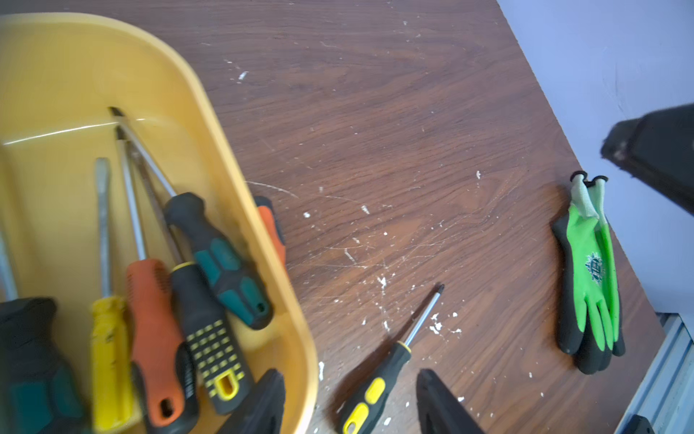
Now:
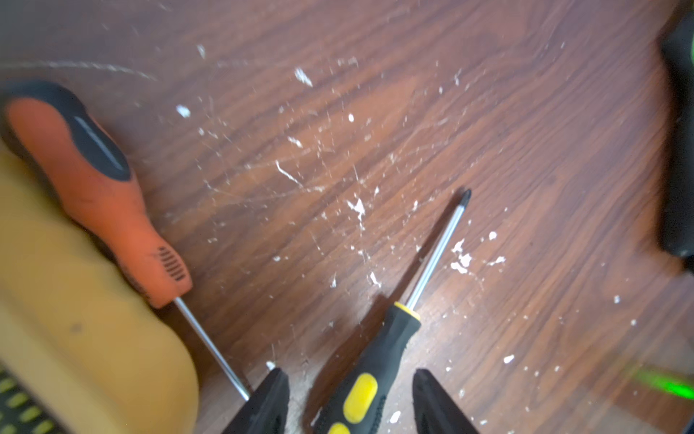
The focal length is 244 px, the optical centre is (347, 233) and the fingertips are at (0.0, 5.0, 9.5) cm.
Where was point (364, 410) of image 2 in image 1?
[376, 398]
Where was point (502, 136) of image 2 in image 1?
[463, 258]
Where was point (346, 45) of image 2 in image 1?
[387, 198]
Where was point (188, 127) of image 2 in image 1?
[307, 222]
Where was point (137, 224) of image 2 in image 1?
[284, 267]
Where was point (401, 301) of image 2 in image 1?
[400, 341]
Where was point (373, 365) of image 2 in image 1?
[383, 374]
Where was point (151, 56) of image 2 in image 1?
[298, 187]
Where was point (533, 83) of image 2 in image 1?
[481, 233]
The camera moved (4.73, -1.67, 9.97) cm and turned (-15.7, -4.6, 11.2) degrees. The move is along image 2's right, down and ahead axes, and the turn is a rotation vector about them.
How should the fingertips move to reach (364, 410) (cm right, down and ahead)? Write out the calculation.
In image 1: (376, 398)
Lens distortion: small
Corrected for the turn = (376, 398) rotated by (15.7, 4.6, -11.2) degrees = (413, 307)
Disparity in y = 307 − 410 = -103 px
Pixels from centre = 307 − 233 = 74 px
Depth = (focal length × move down − pixels from centre × move ahead) / disparity = (244 × (-1.67) − 74 × 9.97) / (-103) = (-407.48 − 737.78) / (-103) = -1145.26 / (-103) = 11.1 cm
Right of the camera ≈ 0.8 cm
Down from the camera ≈ 7.5 cm
From the fingertips = (right, down, depth) − fingertips = (0.8, 7.5, 11.1) − (0.0, 5.0, 9.5) = (0.8, 2.5, 1.6) cm
If I closed now, would that point be between the fingertips? no
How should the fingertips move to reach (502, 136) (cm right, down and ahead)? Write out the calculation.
In image 1: (463, 258)
Lens distortion: small, but non-square pixels can throw off triangulation
Depth by eye ≈ 15.3 cm
Right of the camera ≈ 9.8 cm
Down from the camera ≈ -5.7 cm
From the fingertips = (right, down, depth) − fingertips = (9.8, -5.7, 15.3) − (0.0, 5.0, 9.5) = (9.8, -10.7, 5.8) cm
If I closed now, would that point be between the fingertips? no
